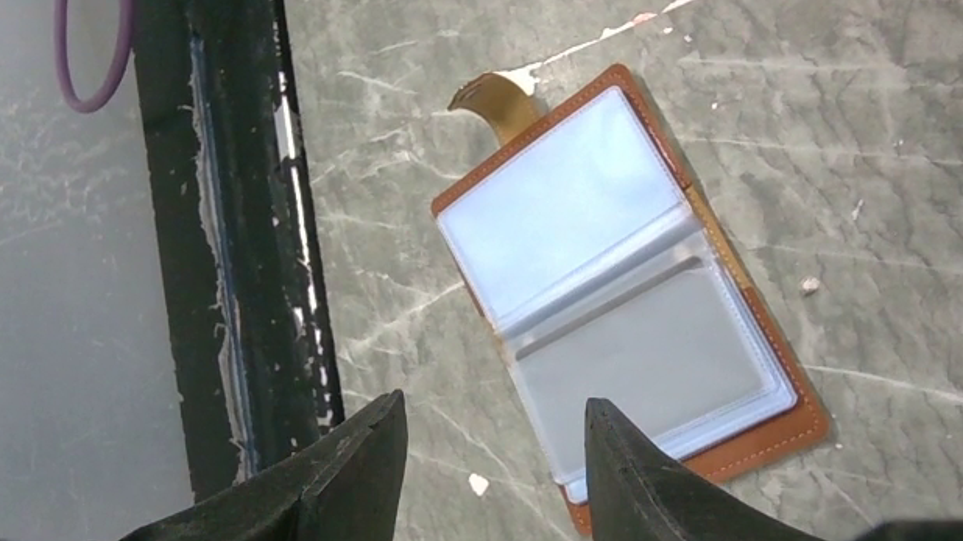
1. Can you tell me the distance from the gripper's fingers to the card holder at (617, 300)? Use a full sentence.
Measured from the fingertips, the card holder at (617, 300) is 4.8 inches away.
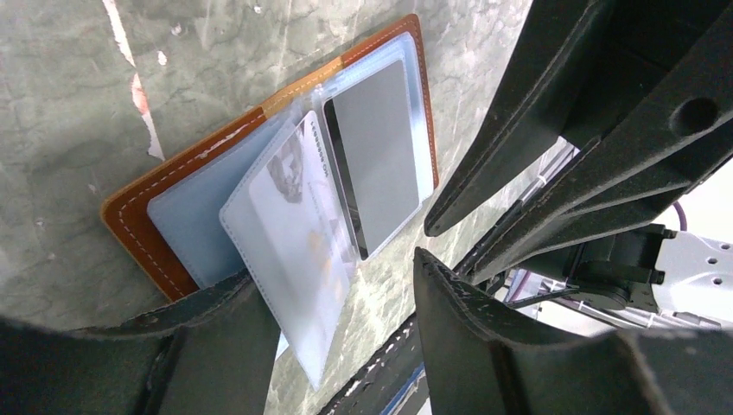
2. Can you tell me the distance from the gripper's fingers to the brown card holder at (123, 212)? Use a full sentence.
Measured from the fingertips, the brown card holder is 3.1 inches away.
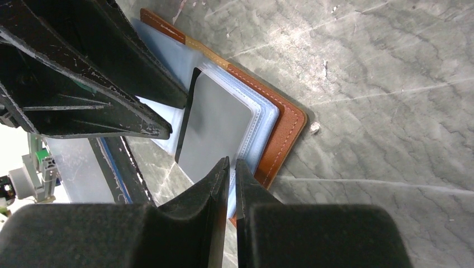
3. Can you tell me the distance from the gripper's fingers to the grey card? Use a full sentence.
Measured from the fingertips, the grey card is 1.2 inches away.
